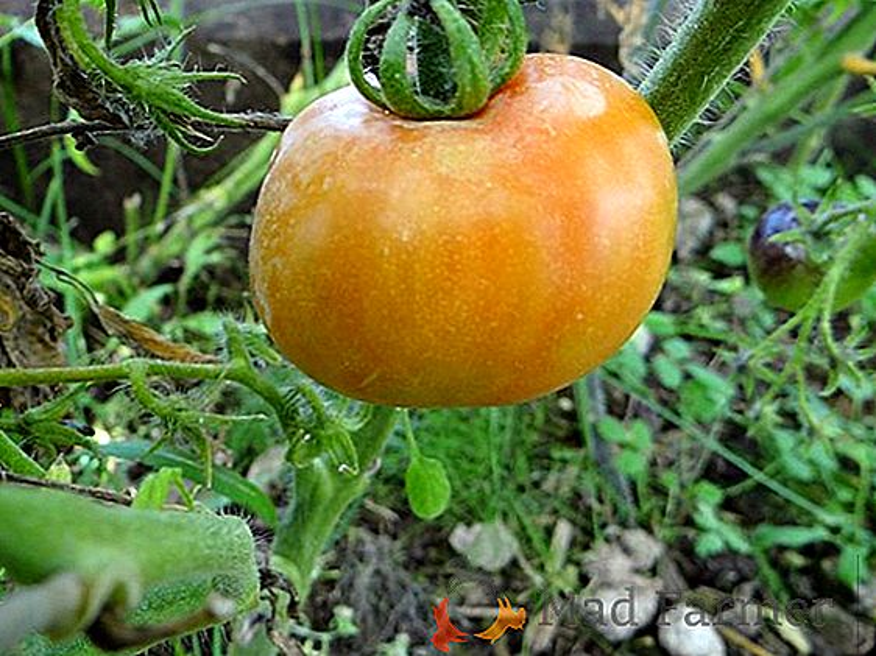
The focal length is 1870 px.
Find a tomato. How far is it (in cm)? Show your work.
Position in the image: (465, 239)
Edge pixels: (256, 295), (674, 186)
Apparent span = sqrt((674 - 256)^2 + (295 - 186)^2) = 432 px
Actual span: about 6.9 cm
Distance = focal length * actual span / apparent span = 1870 * 6.9 / 432 = 29.9 cm
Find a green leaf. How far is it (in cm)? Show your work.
Position in the image: (197, 474)
Edge pixels: (102, 446), (276, 511)
Apparent span = sqrt((276 - 102)^2 + (511 - 446)^2) = 186 px
Actual span: about 4.1 cm
Distance = focal length * actual span / apparent span = 1870 * 4.1 / 186 = 41.2 cm
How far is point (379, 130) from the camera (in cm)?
30.0
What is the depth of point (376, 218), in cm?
29.4
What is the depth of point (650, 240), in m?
0.304
